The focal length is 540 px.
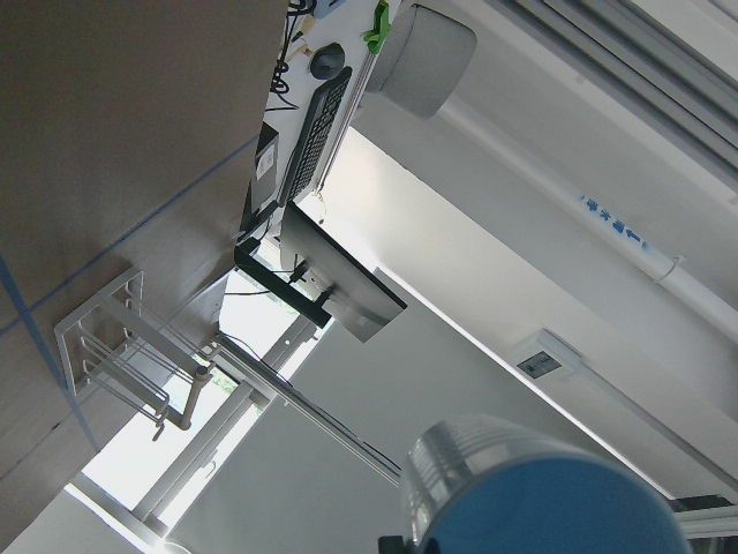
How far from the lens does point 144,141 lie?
0.550m

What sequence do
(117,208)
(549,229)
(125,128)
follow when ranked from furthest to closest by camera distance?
1. (549,229)
2. (117,208)
3. (125,128)

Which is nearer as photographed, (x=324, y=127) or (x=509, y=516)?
(x=509, y=516)

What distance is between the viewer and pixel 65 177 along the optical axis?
1.573ft

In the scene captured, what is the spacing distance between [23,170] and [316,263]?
0.780 metres

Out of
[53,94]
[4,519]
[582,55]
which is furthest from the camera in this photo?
[4,519]

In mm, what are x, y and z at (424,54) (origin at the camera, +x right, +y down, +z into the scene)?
(208, -846, 2015)

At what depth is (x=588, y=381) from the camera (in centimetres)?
263.2

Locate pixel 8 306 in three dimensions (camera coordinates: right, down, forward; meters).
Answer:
(-0.362, 0.026, 0.535)

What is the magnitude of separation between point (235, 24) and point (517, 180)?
7.108 ft

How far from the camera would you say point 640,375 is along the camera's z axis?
8.129 feet

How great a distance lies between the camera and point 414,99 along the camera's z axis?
7.051 ft

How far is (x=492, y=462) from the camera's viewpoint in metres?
0.188

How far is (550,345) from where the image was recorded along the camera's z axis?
259.3 centimetres

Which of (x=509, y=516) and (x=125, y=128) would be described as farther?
(x=125, y=128)

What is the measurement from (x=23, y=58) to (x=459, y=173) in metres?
2.230

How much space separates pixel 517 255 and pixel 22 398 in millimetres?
2034

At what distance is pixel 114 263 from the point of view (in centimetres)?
67.4

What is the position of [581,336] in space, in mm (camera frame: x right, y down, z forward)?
(994, 264, 2513)

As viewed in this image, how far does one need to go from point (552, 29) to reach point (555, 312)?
219.3 centimetres

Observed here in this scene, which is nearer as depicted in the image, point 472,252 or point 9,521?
point 9,521

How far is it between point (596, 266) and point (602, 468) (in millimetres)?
2465

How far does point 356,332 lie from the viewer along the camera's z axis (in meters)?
1.444
